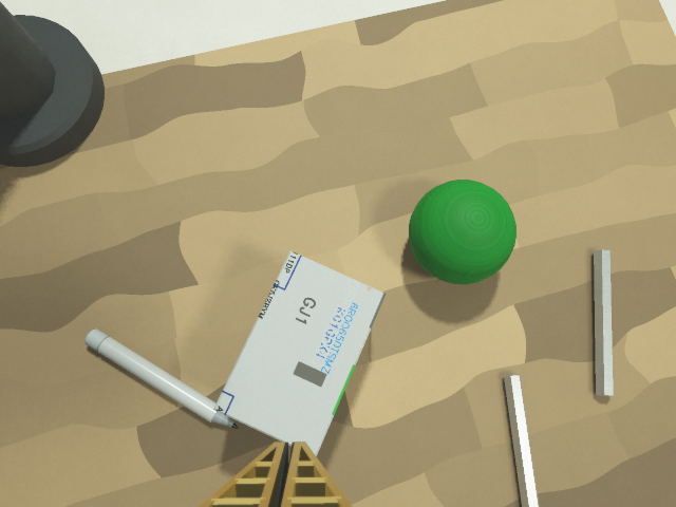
[request] If the end effector should aim straight at the ball seen at (462, 231), what in-plane move is needed?
[reply] 7.4 centimetres right, 3.9 centimetres up.
[request] If the end effector should aim straight at point (439, 206), what in-plane move is needed?
[reply] 6.4 centimetres right, 5.1 centimetres up.
[request] Still short of the hex key seen at (521, 440) after the jaws advance 5.6 centimetres straight ahead? Answer yes or no.
[reply] Yes.
[request] From the TCP, which is closer: the box seen at (300, 353) or the pen seen at (156, 377)?
[reply] The box.
[request] If the end effector wanted to touch point (113, 475), how should it shift along each of its own axes?
[reply] 10.5 centimetres left, 9.0 centimetres down, 13.3 centimetres forward.
[request] Depth to the driver bit seen at (603, 322), please.
[reply] 28.3 centimetres.
[request] Estimate the straight-line distance from the gripper tips to point (284, 385).
[reply] 10.3 centimetres.
